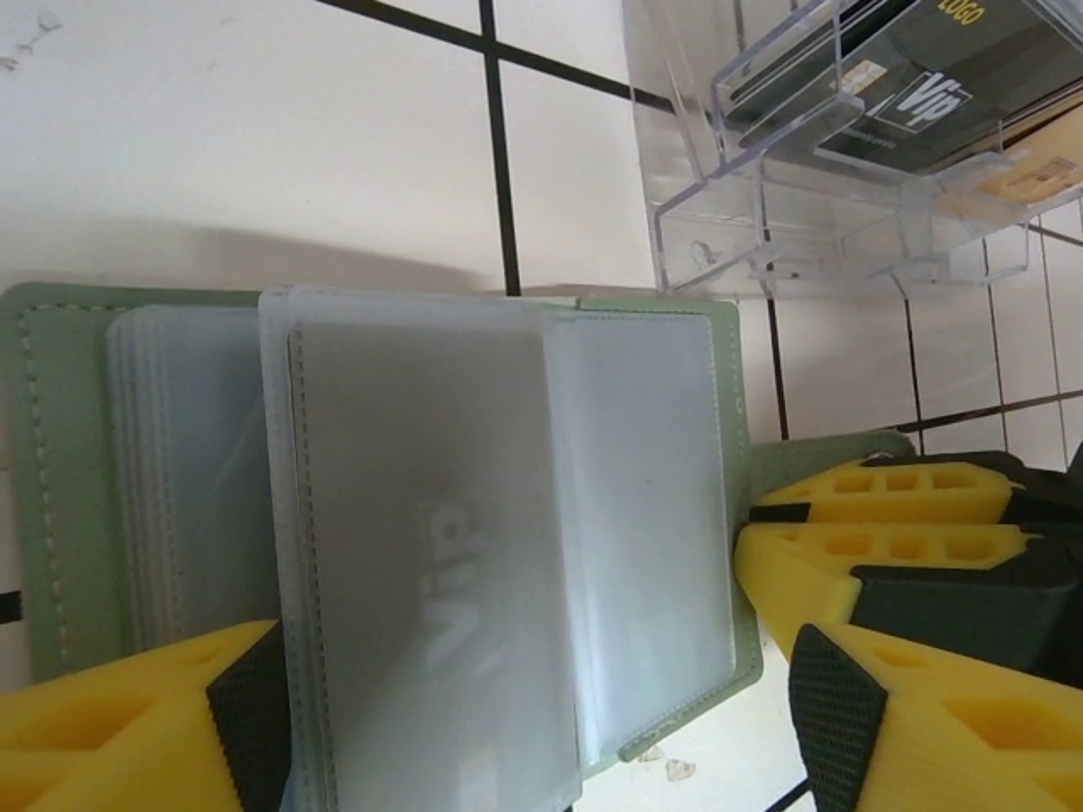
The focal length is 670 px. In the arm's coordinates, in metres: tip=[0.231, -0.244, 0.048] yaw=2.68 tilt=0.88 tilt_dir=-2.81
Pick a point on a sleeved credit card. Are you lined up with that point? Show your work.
Sleeved credit card: at (434, 628)
Spot straight below the gripper: (457, 628)
Error right in the image ≈ -0.005 m
Error up in the image ≈ 0.001 m
Image right, in the arm's axes = (cos(yaw), sin(yaw)) = (cos(2.68), sin(2.68)) = (-0.895, 0.445)
Image up, in the arm's axes = (-sin(yaw), cos(yaw)) = (-0.445, -0.895)
Move = error right · image right + error up · image up = -0.005 · (-0.895, 0.445) + 0.001 · (-0.445, -0.895) = (0.004, -0.003) m
Goal = tip + move = (0.231, -0.244) + (0.004, -0.003) = (0.235, -0.247) m
Length of the move = √(0.004² + (-0.003)²) = 0.005 m
Lined up (within 0.02 m)? 0.005 < 0.02, so yes
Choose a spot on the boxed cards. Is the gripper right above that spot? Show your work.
Boxed cards: at (916, 85)
Spot straight below the gripper: (457, 628)
Error right in the image ≈ 0.093 m
Error up in the image ≈ 0.116 m
Image right, in the arm's axes = (cos(yaw), sin(yaw)) = (cos(2.68), sin(2.68)) = (-0.895, 0.445)
Image up, in the arm's axes = (-sin(yaw), cos(yaw)) = (-0.445, -0.895)
Move = error right · image right + error up · image up = 0.093 · (-0.895, 0.445) + 0.116 · (-0.445, -0.895) = (-0.135, -0.062) m
Goal = tip + move = (0.231, -0.244) + (-0.135, -0.062) = (0.096, -0.306) m
Length of the move = √((-0.135)² + (-0.062)²) = 0.149 m
Lined up (within 0.02 m)? 0.149 ≥ 0.02, so no
